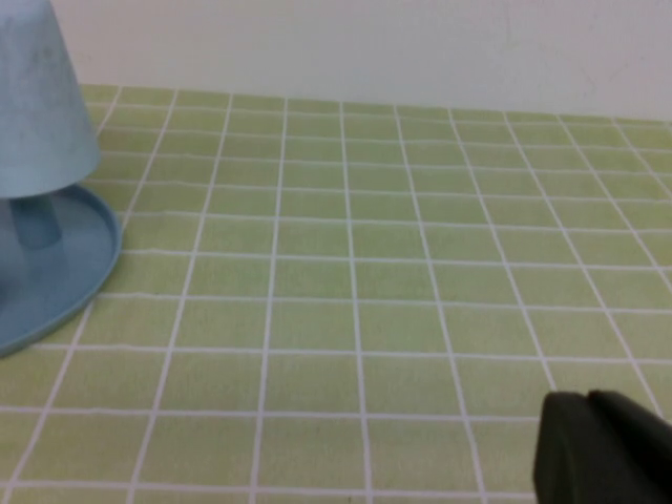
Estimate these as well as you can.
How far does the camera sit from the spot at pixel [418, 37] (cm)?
~53.9 centimeters
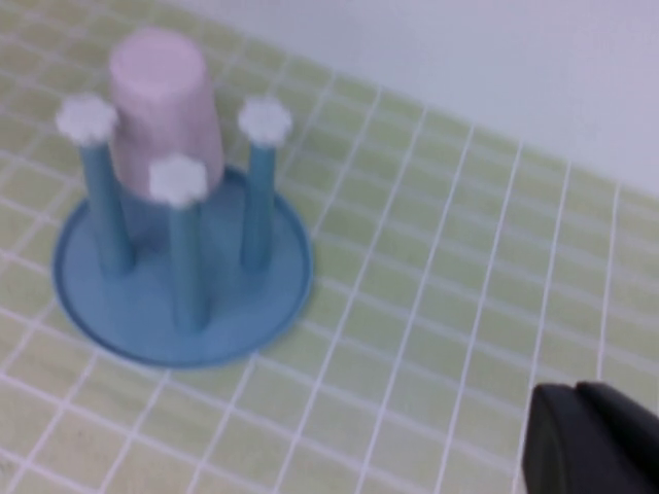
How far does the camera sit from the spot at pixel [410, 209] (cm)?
~54.3 centimeters
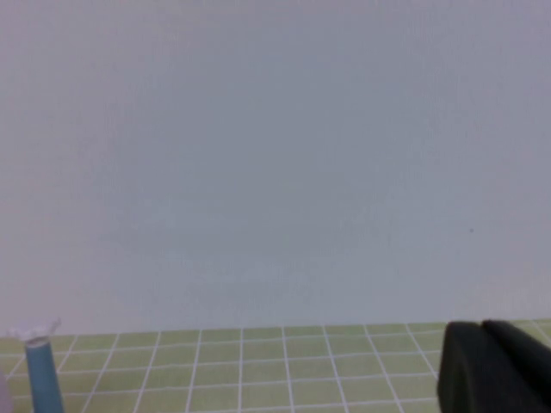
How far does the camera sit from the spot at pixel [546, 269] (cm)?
~60.7 centimeters
